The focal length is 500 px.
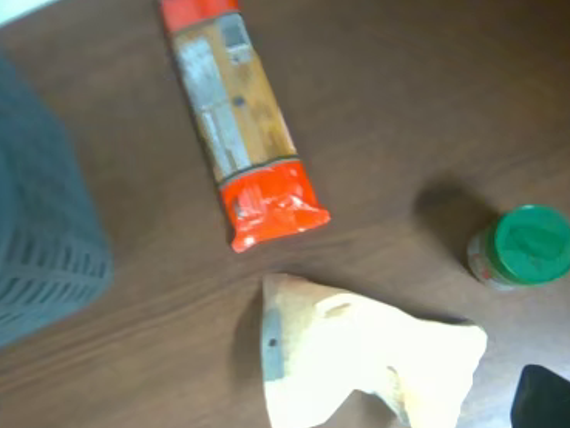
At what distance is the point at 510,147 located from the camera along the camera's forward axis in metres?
0.529

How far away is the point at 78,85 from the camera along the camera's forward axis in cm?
57.2

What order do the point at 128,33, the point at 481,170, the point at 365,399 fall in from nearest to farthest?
the point at 365,399 → the point at 481,170 → the point at 128,33

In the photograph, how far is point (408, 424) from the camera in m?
0.428

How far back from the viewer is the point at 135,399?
1.618 ft

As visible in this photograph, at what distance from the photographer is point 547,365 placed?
1.581 feet

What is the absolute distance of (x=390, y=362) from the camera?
0.438 meters

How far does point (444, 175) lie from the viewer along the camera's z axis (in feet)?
1.725

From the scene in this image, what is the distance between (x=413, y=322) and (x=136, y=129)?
0.355 metres

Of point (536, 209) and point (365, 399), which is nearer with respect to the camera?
point (536, 209)

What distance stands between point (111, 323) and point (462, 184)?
0.388m

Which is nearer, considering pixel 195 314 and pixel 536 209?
pixel 536 209

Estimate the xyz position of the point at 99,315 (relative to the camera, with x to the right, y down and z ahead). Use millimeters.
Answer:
(-193, 106, 513)

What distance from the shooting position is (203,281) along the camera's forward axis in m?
0.515

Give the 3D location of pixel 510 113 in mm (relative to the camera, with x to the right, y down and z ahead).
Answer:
(236, -106, 536)

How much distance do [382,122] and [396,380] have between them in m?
0.262

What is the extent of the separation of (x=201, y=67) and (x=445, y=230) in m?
0.308

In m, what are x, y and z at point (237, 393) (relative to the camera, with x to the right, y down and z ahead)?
(-0.047, 0.175, 0.490)

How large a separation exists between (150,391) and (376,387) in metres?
0.220

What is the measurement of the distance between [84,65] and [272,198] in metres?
0.287

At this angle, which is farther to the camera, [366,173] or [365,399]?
[366,173]

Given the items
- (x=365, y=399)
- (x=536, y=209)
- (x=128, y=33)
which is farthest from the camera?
(x=128, y=33)

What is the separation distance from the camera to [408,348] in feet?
1.402
